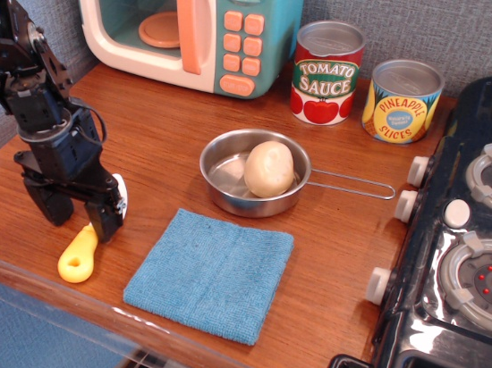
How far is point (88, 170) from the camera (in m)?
0.422
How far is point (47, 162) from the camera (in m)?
0.409
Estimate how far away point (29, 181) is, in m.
0.446
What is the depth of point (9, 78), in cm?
37.9
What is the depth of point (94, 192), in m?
0.419
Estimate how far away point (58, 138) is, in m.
0.387
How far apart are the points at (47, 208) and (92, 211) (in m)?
0.063
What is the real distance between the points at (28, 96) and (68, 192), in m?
0.096
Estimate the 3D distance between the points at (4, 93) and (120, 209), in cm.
11.8
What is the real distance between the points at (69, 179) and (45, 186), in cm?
4.7
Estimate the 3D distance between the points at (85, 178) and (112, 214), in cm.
3.7
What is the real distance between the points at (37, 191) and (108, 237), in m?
0.070
